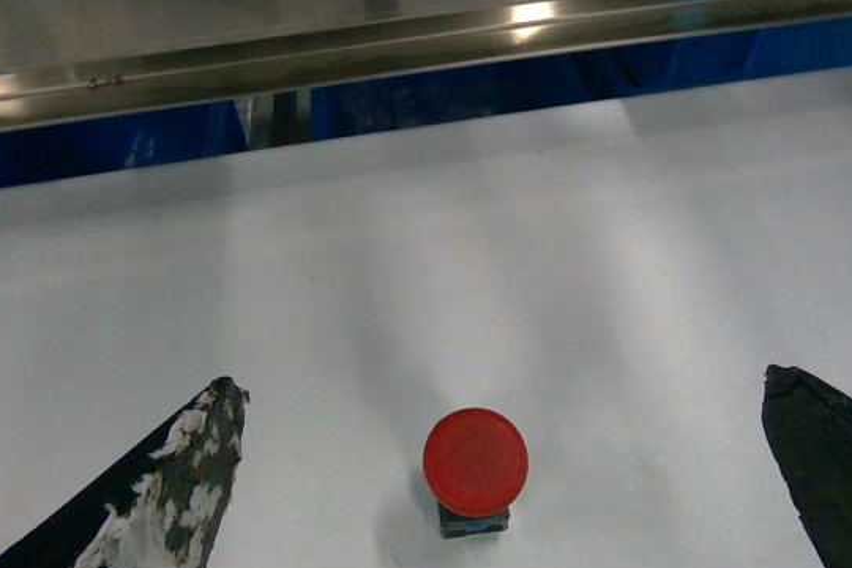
Does the red button at (475, 466) have a width larger than 2 centimetres? (yes/no) Answer: Yes
what is distance of the red button at (475, 466) to the camera Answer: Roughly 23 centimetres
